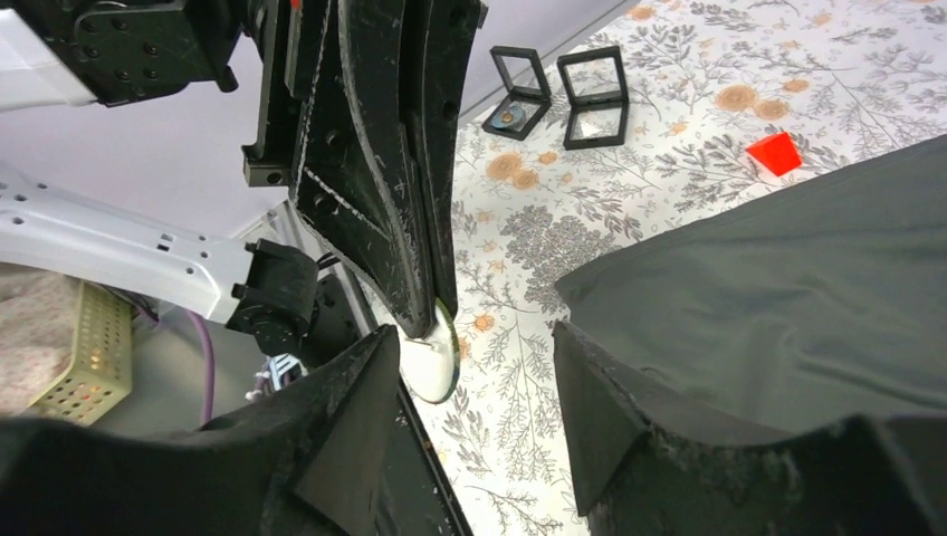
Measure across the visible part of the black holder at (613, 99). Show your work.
Real size ≈ 6.9 cm
Edge pixels: (569, 99), (628, 95)
Apparent size = √((628 - 569)² + (99 - 95)²) = 59 px
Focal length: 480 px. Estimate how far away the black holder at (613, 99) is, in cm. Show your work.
Distance = focal length × real size / apparent size = 480 × 6.9 / 59 = 56.1 cm
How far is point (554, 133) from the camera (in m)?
0.594
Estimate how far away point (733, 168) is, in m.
0.471
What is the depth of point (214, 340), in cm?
63.1
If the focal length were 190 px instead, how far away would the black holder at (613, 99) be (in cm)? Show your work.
Distance = focal length × real size / apparent size = 190 × 6.9 / 59 = 22.2 cm
